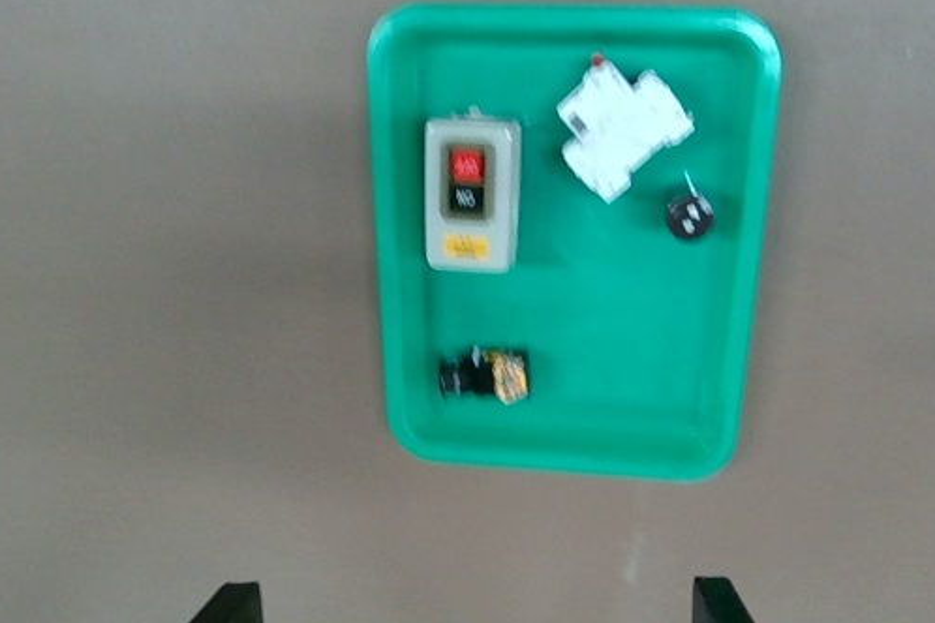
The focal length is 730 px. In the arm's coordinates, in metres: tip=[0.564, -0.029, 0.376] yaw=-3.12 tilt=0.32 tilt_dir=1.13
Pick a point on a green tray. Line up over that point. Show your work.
Green tray: pixel (628, 314)
Going straight down, the gripper lands at: (587, 211)
Offset right in the picture ≈ 0.030 m
Offset up in the picture ≈ -0.078 m
Picture right, in the arm's axes = (cos(yaw), sin(yaw)) = (cos(-3.12), sin(-3.12)) = (-1.000, -0.022)
Picture up, in the arm's axes = (-sin(yaw), cos(yaw)) = (0.022, -1.000)
Move = offset right × picture right + offset up × picture up = 0.030 × (-1.000, -0.022) + (-0.078) × (0.022, -1.000) = (-0.032, 0.077) m
Goal = tip + move = (0.564, -0.029) + (-0.032, 0.077) = (0.532, 0.048) m
Distance to move = √((-0.032)² + 0.077²) = 0.083 m
Lined up before the move (within 0.02 m)? 0.083 ≥ 0.02, so no
